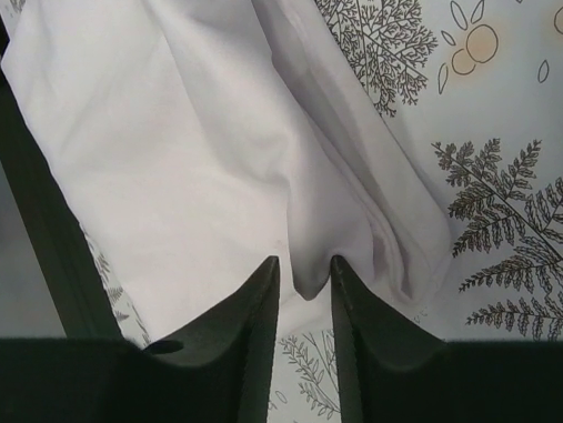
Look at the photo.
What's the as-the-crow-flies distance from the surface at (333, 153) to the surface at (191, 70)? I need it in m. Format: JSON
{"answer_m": 0.06}

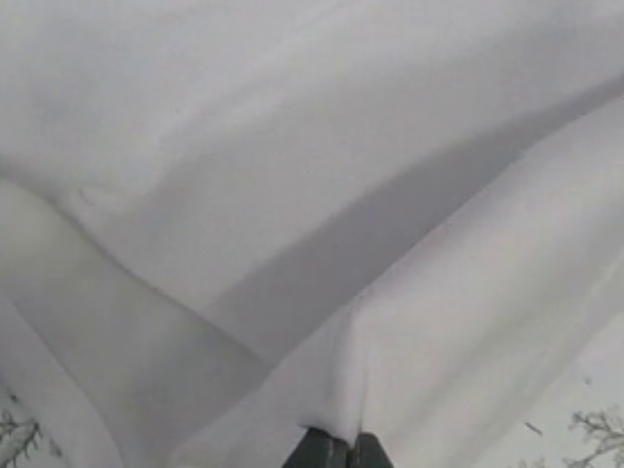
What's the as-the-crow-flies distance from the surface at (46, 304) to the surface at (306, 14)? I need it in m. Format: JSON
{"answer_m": 0.09}

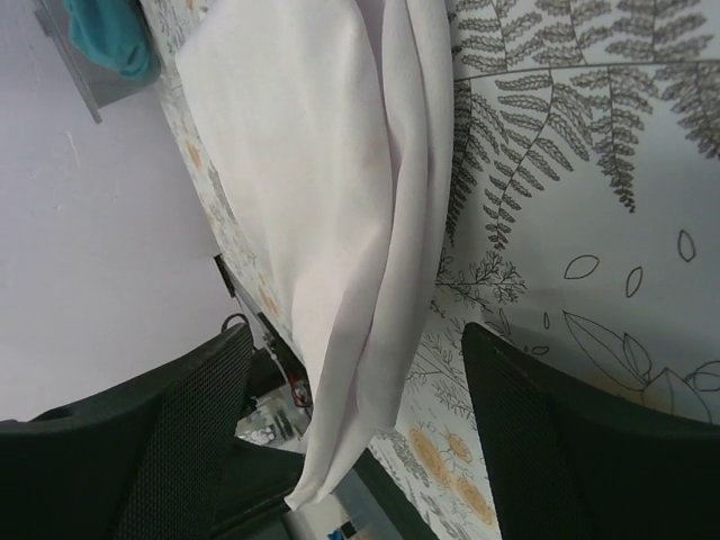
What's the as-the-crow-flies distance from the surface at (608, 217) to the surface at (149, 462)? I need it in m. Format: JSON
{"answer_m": 0.10}

